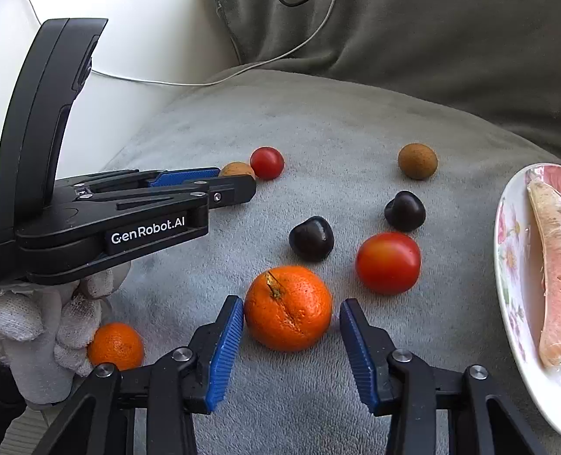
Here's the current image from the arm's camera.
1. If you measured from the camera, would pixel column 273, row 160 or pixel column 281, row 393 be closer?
Pixel column 281, row 393
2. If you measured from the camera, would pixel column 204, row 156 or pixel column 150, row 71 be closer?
Pixel column 204, row 156
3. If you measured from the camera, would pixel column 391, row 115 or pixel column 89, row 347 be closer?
Pixel column 89, row 347
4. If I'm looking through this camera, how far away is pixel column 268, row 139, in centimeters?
22.5cm
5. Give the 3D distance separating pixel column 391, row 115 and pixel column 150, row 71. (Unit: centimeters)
31.3cm
